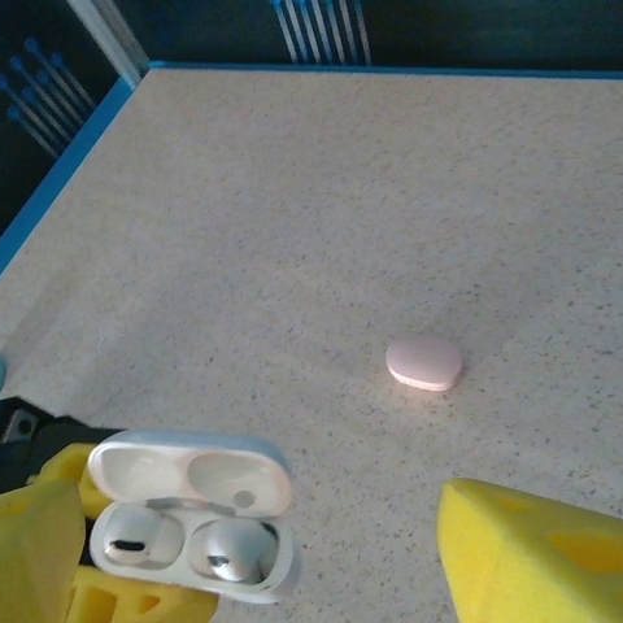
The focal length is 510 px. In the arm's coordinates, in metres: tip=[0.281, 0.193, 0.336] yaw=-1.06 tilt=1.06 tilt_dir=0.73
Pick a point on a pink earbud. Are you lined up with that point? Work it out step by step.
Pink earbud: pixel (425, 364)
Where the gripper would land if lowered vertically: (428, 596)
Gap right in the image ~ 0.029 m
Gap up in the image ~ 0.160 m
Image right, in the arm's axes = (cos(yaw), sin(yaw)) = (cos(-1.06), sin(-1.06)) = (0.489, -0.872)
Image up, in the arm's axes = (-sin(yaw), cos(yaw)) = (0.872, 0.489)
Move = gap right * image right + gap up * image up = 0.029 * (0.489, -0.872) + 0.160 * (0.872, 0.489) = (0.154, 0.053) m
Target = tip + move = (0.281, 0.193) + (0.154, 0.053) = (0.435, 0.246) m
Length of the move = sqrt(0.154**2 + 0.053**2) = 0.163 m
Lined up (within 0.02 m)? 0.163 >= 0.02, so no
